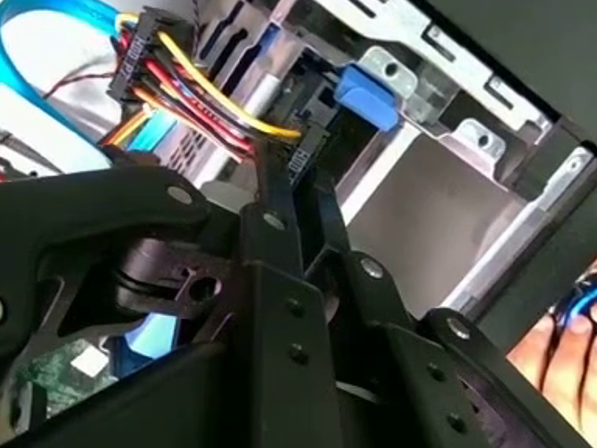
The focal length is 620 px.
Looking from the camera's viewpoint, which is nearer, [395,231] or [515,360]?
[395,231]

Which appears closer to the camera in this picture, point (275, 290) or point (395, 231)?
point (275, 290)

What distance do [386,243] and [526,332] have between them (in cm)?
8.1

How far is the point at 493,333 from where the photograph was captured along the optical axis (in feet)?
0.610

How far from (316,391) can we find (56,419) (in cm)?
3.2

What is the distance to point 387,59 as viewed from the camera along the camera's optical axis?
15.6 cm

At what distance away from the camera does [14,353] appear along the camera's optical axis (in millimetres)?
66

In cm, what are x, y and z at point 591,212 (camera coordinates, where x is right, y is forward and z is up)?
(8.0, 17.6, 0.3)

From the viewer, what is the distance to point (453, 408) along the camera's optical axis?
0.293ft

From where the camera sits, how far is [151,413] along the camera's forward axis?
0.237 ft

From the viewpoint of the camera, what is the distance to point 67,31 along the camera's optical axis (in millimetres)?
276

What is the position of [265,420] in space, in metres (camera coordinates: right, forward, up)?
(-0.004, 0.070, -0.022)

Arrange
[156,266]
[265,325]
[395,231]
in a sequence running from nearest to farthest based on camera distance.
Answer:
[265,325], [156,266], [395,231]

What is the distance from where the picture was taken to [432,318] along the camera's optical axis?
12.3 cm

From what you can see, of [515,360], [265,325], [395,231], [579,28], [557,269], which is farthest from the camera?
[515,360]

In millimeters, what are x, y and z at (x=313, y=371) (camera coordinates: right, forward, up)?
(2, 82, -20)

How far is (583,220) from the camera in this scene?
17.6 cm

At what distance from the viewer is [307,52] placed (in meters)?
0.166

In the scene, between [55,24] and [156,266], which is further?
[55,24]

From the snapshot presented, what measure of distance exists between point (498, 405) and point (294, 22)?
0.388 feet

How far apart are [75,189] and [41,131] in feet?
0.088

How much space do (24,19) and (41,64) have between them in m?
0.021
